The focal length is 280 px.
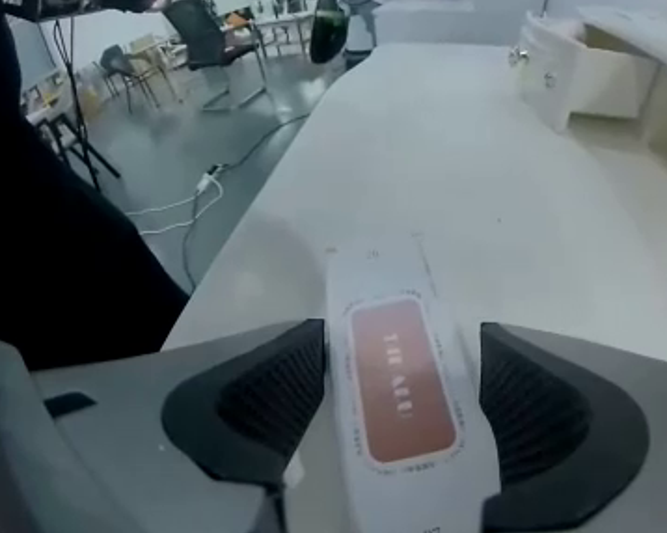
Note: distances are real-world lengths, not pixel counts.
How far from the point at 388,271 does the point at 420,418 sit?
0.07m

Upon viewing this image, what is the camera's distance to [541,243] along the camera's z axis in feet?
0.42

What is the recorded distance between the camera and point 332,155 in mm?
213

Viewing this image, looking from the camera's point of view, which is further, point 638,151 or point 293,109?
point 293,109

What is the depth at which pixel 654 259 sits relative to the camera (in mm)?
98

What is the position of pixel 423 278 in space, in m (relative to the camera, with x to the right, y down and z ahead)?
(0.041, 0.007, 0.128)

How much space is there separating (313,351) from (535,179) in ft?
0.56

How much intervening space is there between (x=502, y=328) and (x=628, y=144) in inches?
9.10

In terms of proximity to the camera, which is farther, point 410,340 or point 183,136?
point 183,136

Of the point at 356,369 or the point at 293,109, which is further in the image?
the point at 293,109

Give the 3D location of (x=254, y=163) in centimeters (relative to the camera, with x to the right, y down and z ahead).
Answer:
(-52.2, -62.4, 172.8)

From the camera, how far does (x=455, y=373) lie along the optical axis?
103 millimetres

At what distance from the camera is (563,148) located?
0.518 ft

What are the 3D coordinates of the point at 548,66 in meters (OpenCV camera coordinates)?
(0.172, -0.158, 0.144)

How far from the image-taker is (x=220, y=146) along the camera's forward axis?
77.24 inches

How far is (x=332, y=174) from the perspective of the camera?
0.654ft

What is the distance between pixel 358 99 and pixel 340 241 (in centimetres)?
19.1

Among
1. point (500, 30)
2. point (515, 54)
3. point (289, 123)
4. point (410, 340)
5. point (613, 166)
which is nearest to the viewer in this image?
point (410, 340)

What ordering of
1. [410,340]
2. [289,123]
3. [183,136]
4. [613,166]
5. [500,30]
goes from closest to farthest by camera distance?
1. [410,340]
2. [613,166]
3. [500,30]
4. [289,123]
5. [183,136]

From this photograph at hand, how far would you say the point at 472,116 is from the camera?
8.13 inches

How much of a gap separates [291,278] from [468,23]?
1.04 metres

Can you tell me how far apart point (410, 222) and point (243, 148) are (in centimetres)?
200.8

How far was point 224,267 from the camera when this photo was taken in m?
0.17
